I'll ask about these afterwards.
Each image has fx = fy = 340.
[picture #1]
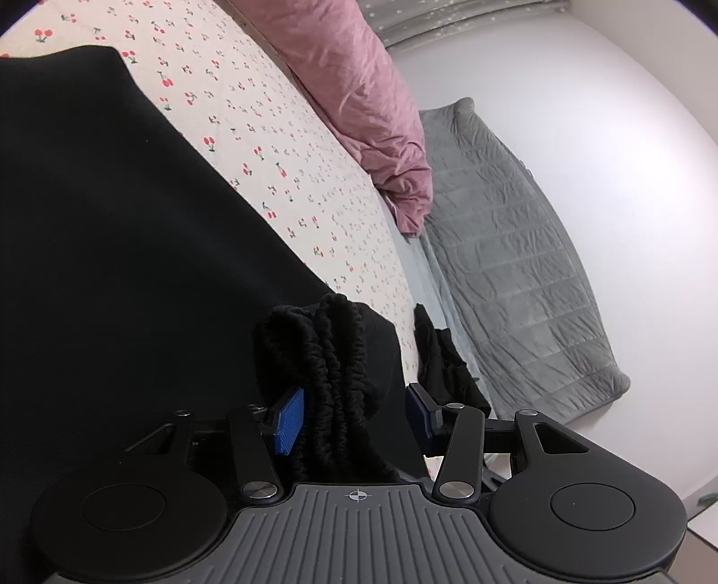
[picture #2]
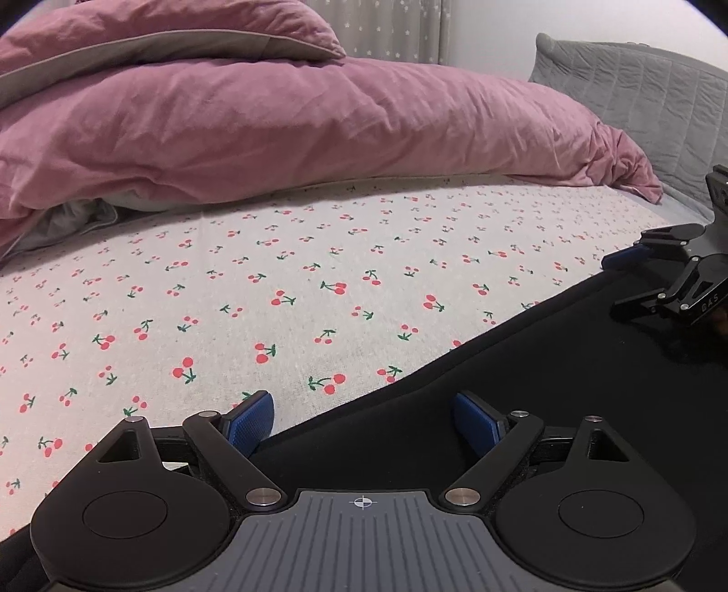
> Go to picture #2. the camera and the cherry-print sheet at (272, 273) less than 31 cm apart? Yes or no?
Yes.
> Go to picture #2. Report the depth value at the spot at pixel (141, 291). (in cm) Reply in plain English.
Relative to the camera, the spot at pixel (141, 291) sits at a depth of 20.2 cm.
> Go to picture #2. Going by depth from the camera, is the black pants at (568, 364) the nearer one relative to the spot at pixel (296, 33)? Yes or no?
Yes.
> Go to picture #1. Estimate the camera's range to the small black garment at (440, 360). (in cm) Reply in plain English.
The camera is separated from the small black garment at (440, 360) by 53.5 cm.
